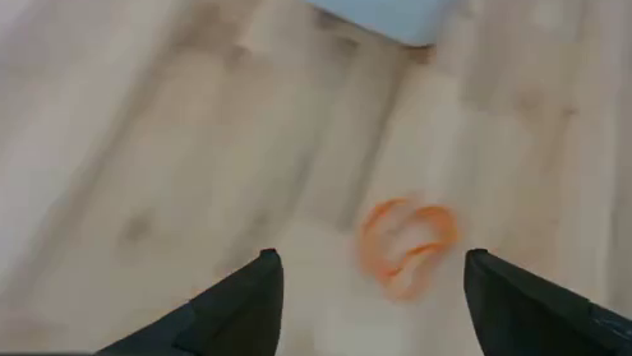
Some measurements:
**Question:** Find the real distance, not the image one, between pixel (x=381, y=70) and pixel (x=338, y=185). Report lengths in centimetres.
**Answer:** They're about 10.6 cm apart.

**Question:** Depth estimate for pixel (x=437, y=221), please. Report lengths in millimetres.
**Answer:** Estimated at 274 mm.

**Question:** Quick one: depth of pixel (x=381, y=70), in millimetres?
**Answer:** Approximately 324 mm.

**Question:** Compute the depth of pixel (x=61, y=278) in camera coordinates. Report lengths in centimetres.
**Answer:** Roughly 23.8 cm.

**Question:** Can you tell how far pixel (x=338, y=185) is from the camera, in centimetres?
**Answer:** 27.9 cm, roughly.

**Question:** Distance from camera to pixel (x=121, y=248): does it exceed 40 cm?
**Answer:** No.

